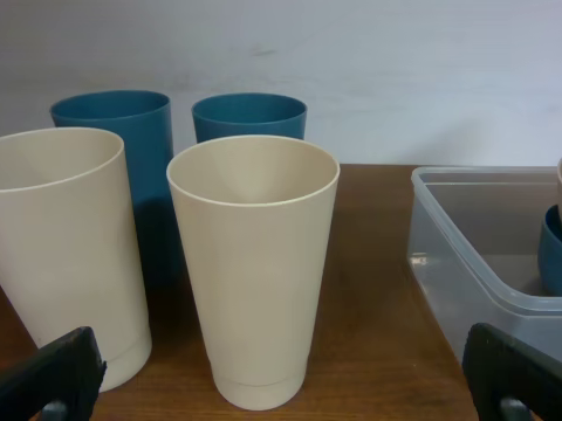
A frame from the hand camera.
[request] Suppose the robot wants the container at pixel (481, 206) dead centre in its view. Should it rotate the camera right or left?
A. right
B. left
[reply] A.
[request] To push the container at pixel (481, 206) off the nearer of the photo's left and right edges, which side of it do I poke, right or left?
A. right
B. left
[reply] B.
